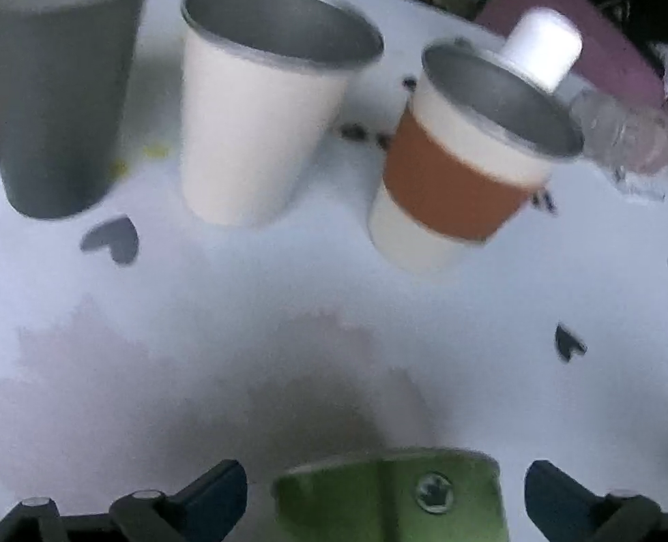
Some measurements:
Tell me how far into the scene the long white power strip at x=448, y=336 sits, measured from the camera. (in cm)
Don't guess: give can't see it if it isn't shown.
can't see it

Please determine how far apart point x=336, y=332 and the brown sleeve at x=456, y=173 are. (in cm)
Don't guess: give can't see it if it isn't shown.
8.9 centimetres

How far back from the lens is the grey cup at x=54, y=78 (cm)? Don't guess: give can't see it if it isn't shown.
16.0 centimetres

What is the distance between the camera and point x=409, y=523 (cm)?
12.0 centimetres

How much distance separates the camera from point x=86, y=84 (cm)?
17.3 centimetres

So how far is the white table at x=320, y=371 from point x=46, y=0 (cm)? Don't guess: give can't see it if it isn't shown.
20.8 centimetres

